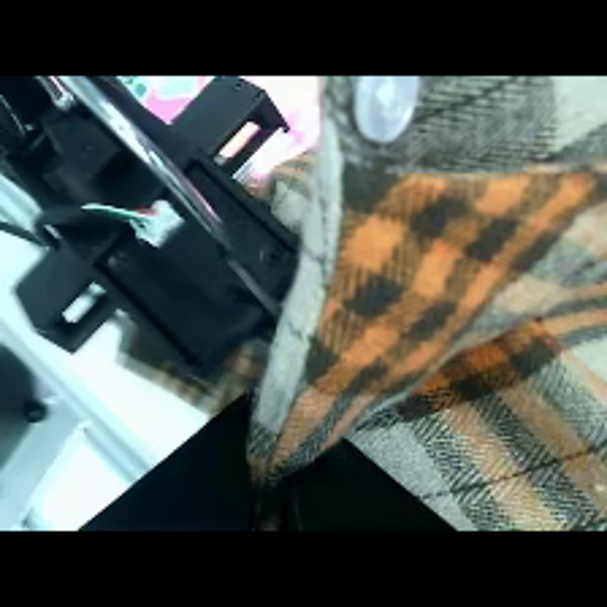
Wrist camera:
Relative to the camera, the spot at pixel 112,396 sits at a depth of 578 millimetres.
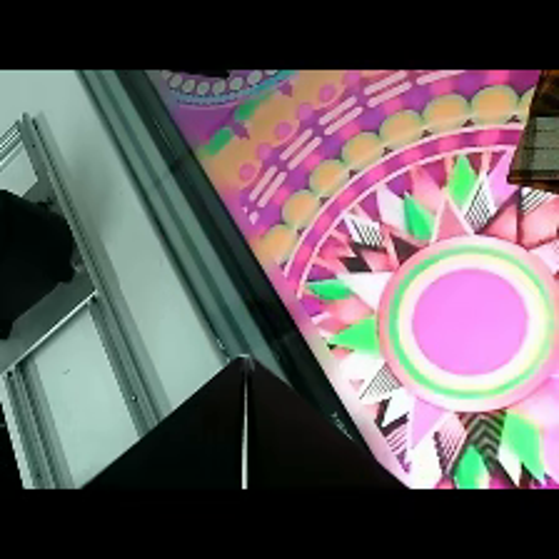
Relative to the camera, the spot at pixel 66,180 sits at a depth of 704 millimetres.
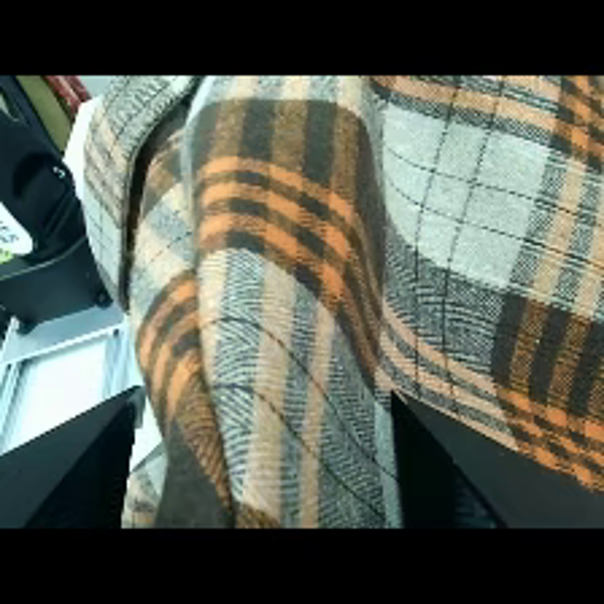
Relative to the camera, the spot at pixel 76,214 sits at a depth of 654 millimetres.
